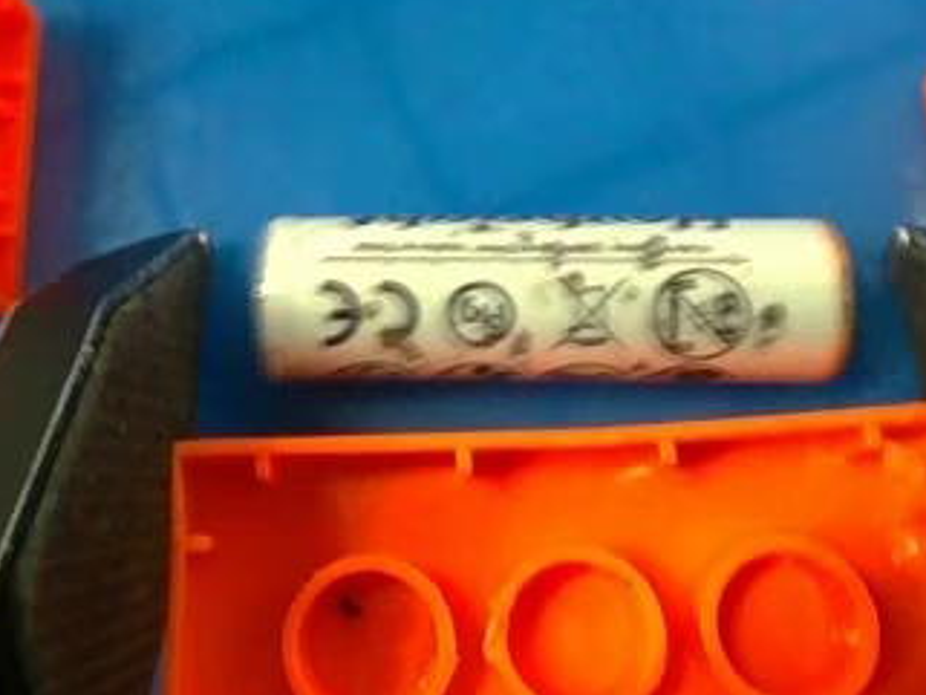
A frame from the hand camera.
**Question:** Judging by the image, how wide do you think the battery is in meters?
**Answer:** approx. 0.014 m

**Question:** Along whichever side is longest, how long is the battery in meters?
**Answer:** approx. 0.052 m

